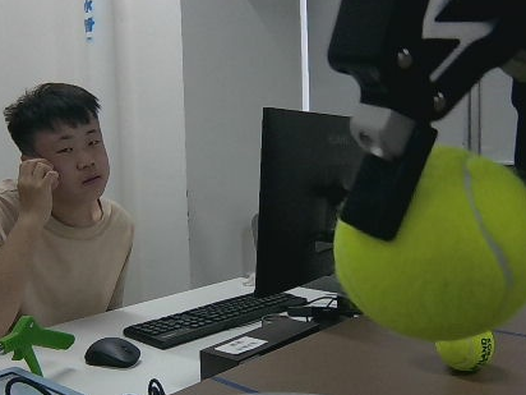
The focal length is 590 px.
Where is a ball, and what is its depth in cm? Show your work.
Position in the image: (471, 353)
Edge pixels: (442, 359), (494, 348)
Span in the image = √((494 - 442)² + (359 - 348)²) = 53 px
Physical span ≈ 6.3 cm
Depth = focal length · physical span / span in the image = 590 · 6.3 / 53 = 70.1 cm
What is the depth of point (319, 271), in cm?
113.9
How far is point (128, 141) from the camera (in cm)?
251.6
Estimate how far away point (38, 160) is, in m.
1.210
